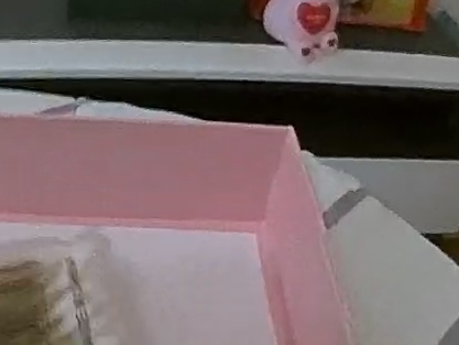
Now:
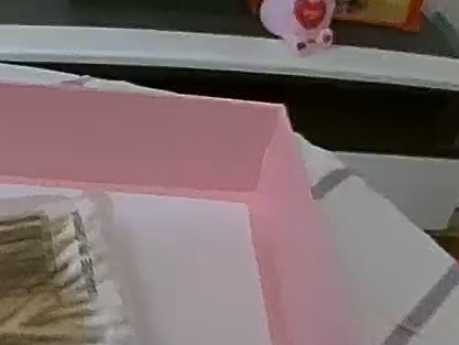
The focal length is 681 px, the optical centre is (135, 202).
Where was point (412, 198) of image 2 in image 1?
[424, 204]
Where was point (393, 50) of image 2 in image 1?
[399, 51]
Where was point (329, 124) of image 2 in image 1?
[337, 131]
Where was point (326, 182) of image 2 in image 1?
[338, 207]
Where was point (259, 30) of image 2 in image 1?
[262, 37]
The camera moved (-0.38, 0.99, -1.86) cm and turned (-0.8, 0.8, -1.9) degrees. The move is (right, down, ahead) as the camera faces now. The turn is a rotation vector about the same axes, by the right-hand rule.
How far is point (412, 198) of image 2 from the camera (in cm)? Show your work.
In image 1: (424, 204)
Lens distortion: too large to triangulate
Depth ≈ 119.8 cm
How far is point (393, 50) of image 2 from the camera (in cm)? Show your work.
In image 1: (399, 51)
Lens distortion: too large to triangulate
Depth ≈ 110.8 cm
